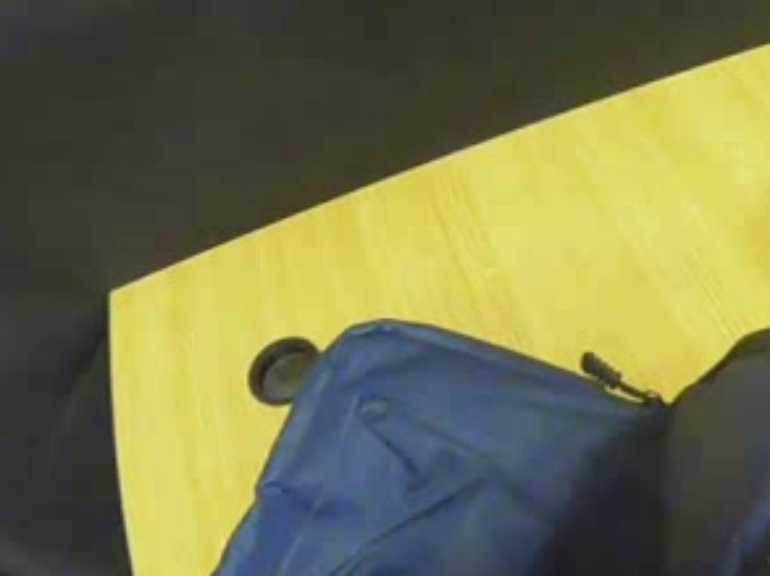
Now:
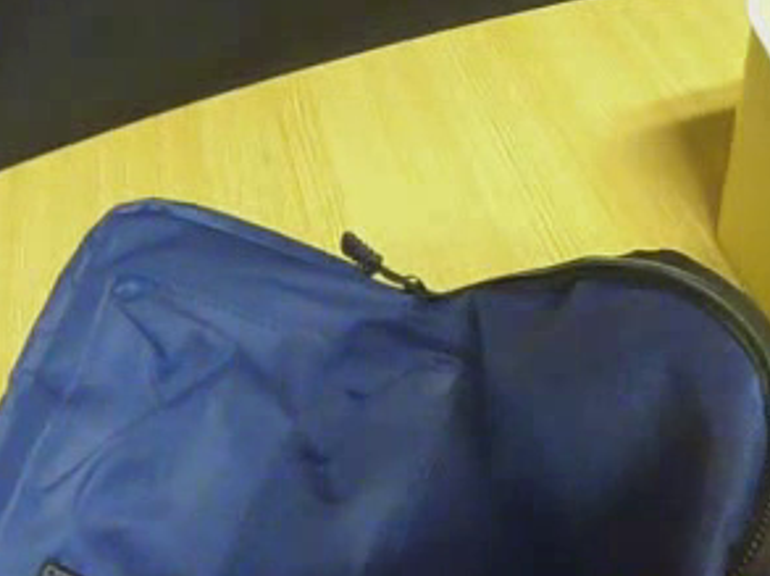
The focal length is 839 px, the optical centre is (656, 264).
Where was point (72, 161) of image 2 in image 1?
[230, 259]
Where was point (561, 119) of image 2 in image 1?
[712, 191]
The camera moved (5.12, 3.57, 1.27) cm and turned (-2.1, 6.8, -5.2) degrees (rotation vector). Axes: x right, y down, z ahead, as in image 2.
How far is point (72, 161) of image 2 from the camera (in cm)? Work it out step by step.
Same point in image 1: (230, 259)
Lens distortion: too large to triangulate
Estimated depth ≈ 53.6 cm
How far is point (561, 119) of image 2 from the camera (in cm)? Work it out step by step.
Same point in image 1: (712, 191)
Lens distortion: too large to triangulate
Estimated depth ≈ 60.9 cm
